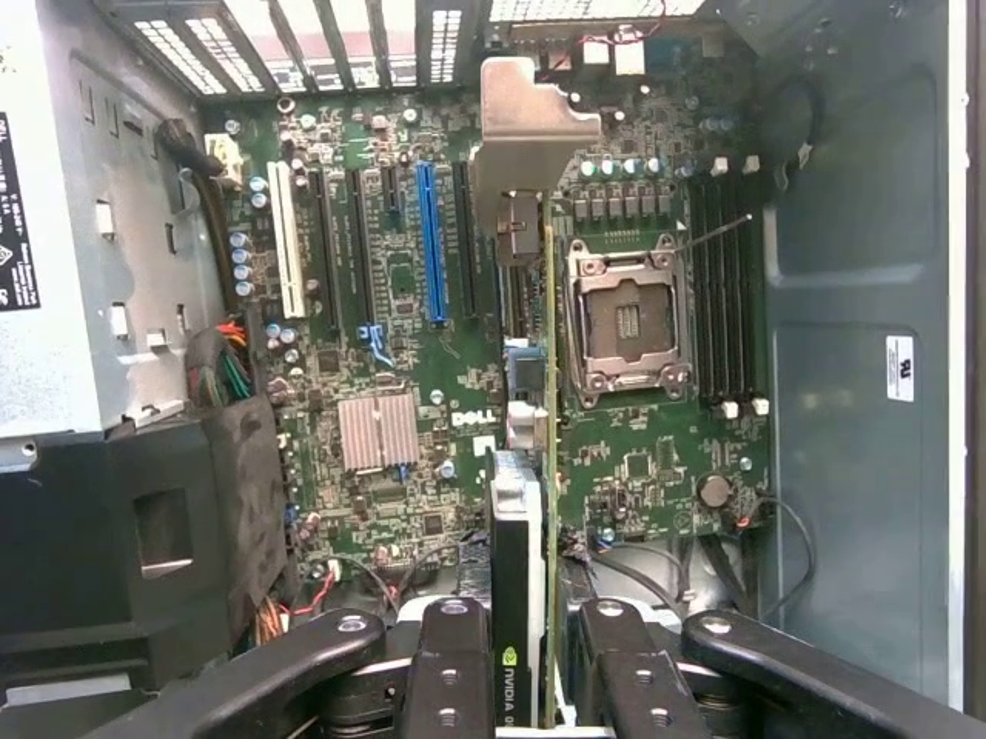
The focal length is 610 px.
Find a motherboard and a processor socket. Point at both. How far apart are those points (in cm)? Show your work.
Motherboard: pixel (402, 342), depth ≈ 36.1 cm
Processor socket: pixel (624, 304), depth ≈ 37.2 cm
Offset across the image ≈ 13.6 cm
Depth offset = 37.2 - 36.1 = 1.1 cm
Total distance = √(offset across the image² + depth offset²) = √(13.6² + 1.1²) = 13.6 cm
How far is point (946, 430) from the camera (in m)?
0.255
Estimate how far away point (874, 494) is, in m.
0.302
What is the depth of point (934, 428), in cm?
26.1
